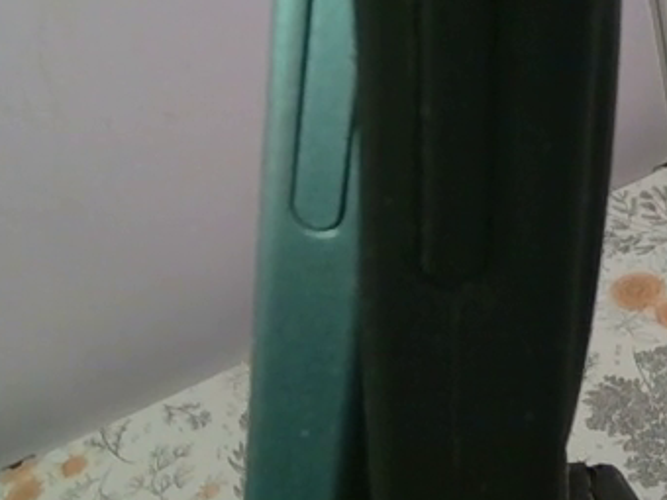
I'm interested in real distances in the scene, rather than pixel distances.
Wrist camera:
- Report the point-to-point distance between point (22,112) and point (418,157). No need to be exact. Tell me briefly.
- I get 64 cm.
- Compute the norm of the vector from point (228,255) to point (81,230). No need to be exact. Tell me briefly.
- About 11 cm, straight-line.
- In terms of depth, which comes first from the camera: point (22,112) or point (418,157)? Tell me briefly.
- Looks like point (418,157).
- Can you tell how far point (220,220) is from the camera? No need to be exact. Tell me briefly.
- Close to 71 cm.
- please estimate depth for point (50,132)
No need to be exact. Tell me briefly.
- It's roughly 65 cm from the lens.
- If I'm looking through this camera, how far away is point (134,97)? No need to be exact. Tell me briefly.
- 65 cm from the camera.
- Give me the range from the camera to point (228,255). No need to be exact. Tell me briefly.
- I'd estimate 73 cm.
- Depth of point (81,230) from the viewer? No need to be exact. Tell me briefly.
- I'd say 70 cm.
